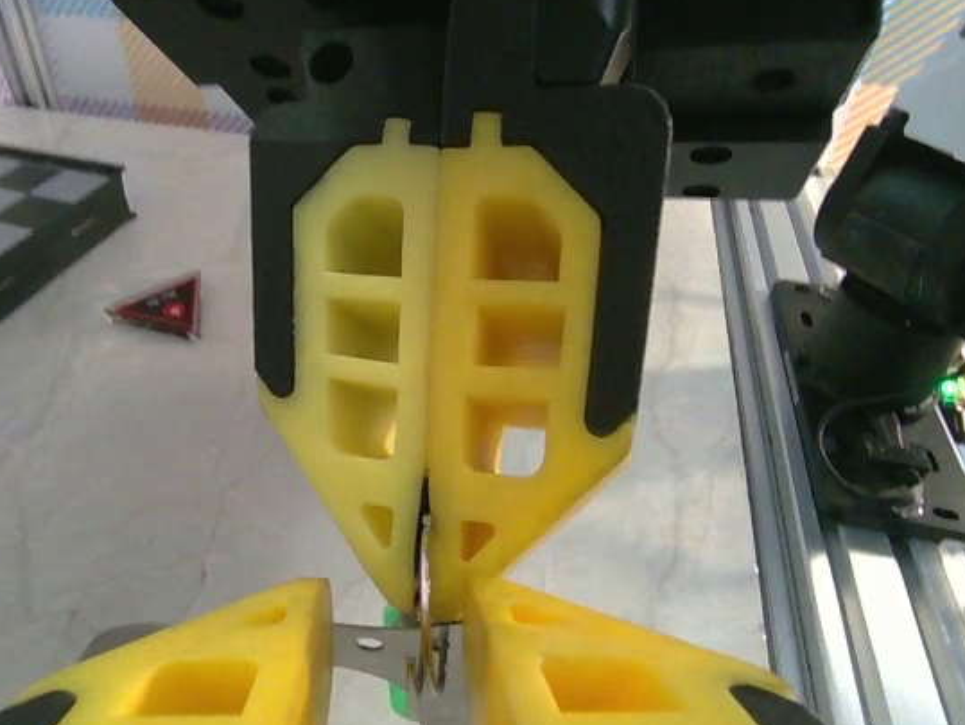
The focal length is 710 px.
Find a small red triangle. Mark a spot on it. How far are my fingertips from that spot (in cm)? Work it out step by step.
Where the fingertips would meet: at (397, 617), depth ≈ 9.3 cm
Small red triangle: at (169, 307), depth ≈ 44.7 cm
Ahead = object depth − fingertip depth = 44.7 − 9.3 = 35.4 cm
Right of the fingertips ≈ -14.2 cm
Down from the fingertips ≈ -6.2 cm
Total distance = √(ahead² + right² + down²) = √(35.4² + (-14.2)² + (-6.2)²) = 38.6 cm
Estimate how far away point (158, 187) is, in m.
0.593
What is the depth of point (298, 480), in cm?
35.1
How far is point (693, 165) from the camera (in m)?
0.121
